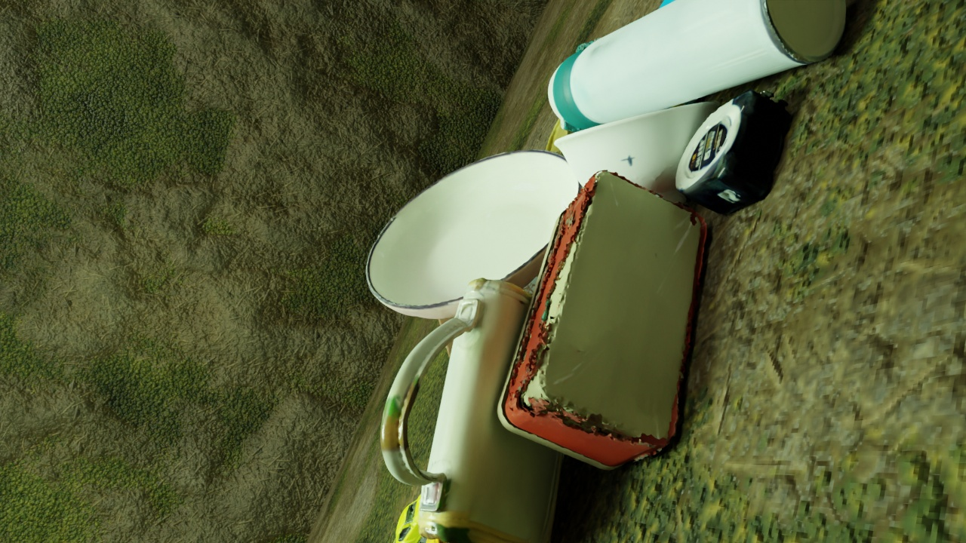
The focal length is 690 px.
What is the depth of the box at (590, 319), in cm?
41.5
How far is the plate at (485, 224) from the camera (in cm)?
56.8
